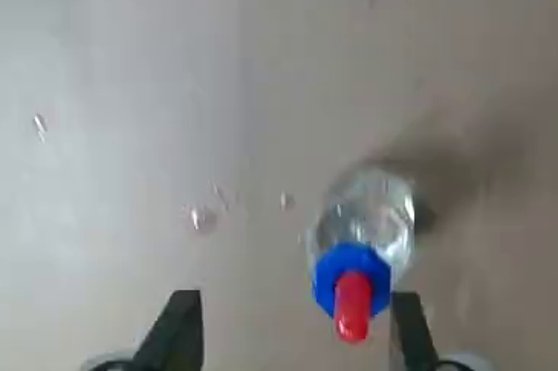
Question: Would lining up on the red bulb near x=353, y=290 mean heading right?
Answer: Yes.

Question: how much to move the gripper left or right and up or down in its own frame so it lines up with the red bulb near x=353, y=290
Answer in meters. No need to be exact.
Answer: The sideways and vertical offset from the gripper's axis to the red bulb near x=353, y=290 is 0.02 m to the right and 0.03 m down.

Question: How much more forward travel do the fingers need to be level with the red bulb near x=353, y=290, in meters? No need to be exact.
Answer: The red bulb near x=353, y=290 lies ahead of the gripper tips, along the gripper axis, by 0.09 m.

